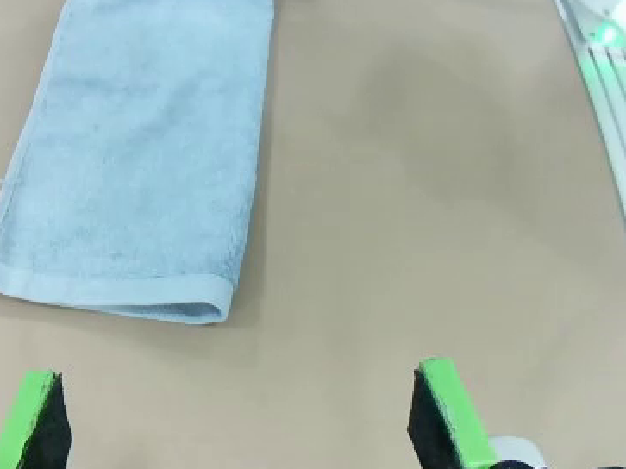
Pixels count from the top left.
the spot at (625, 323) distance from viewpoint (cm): 39.6
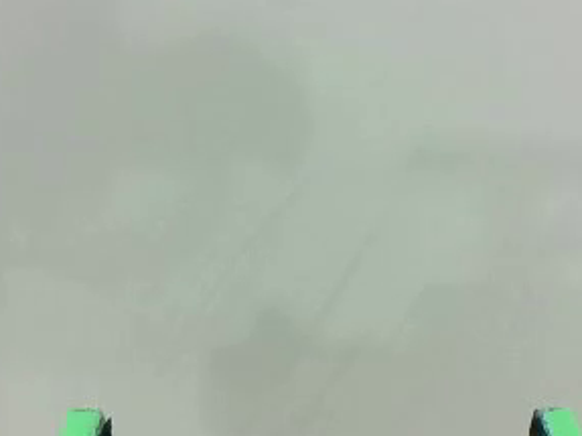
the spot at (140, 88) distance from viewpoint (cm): 26.4
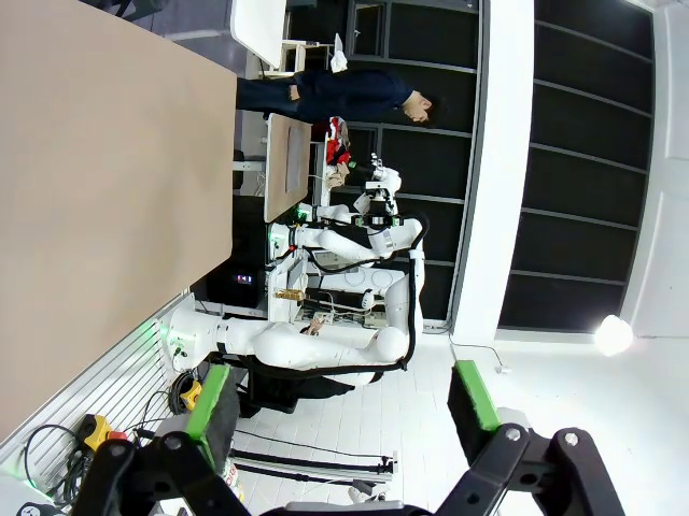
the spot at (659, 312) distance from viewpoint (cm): 421.6
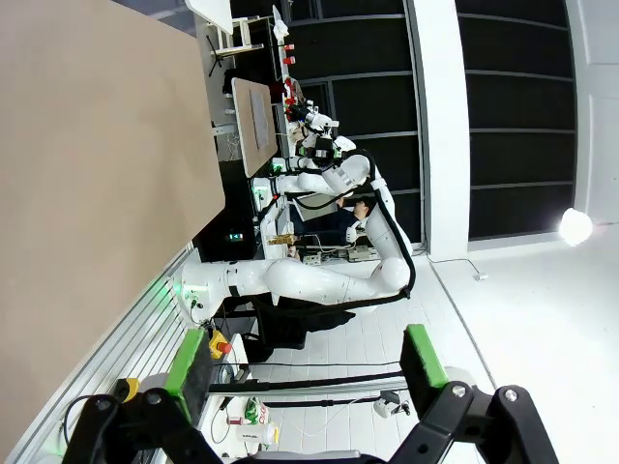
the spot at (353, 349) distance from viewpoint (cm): 349.9
